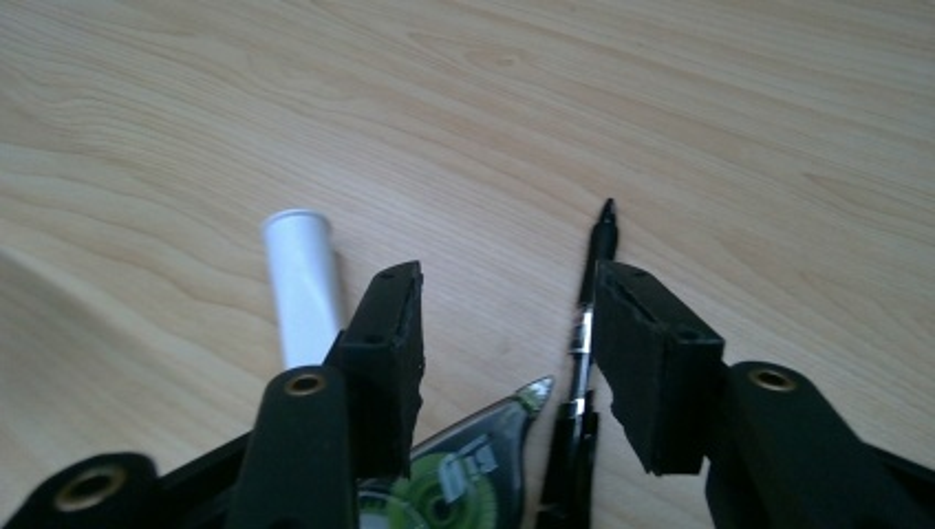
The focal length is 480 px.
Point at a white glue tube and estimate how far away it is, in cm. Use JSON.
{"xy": [296, 228], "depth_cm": 17.6}
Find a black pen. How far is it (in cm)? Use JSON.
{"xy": [563, 503], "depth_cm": 14.5}
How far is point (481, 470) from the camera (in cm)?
14.2
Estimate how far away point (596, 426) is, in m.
0.160
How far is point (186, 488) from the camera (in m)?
0.061
